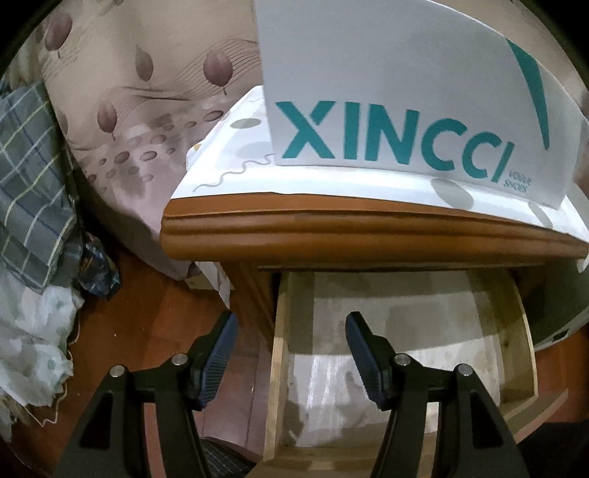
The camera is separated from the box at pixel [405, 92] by 84mm.
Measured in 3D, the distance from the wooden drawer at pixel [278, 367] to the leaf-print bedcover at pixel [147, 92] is 537mm.
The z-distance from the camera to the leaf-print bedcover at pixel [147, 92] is 304mm.
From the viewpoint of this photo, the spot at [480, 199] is 105mm away.
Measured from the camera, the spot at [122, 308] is 610mm away.
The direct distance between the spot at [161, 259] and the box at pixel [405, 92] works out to 632mm.
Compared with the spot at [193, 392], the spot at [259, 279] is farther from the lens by 154mm.
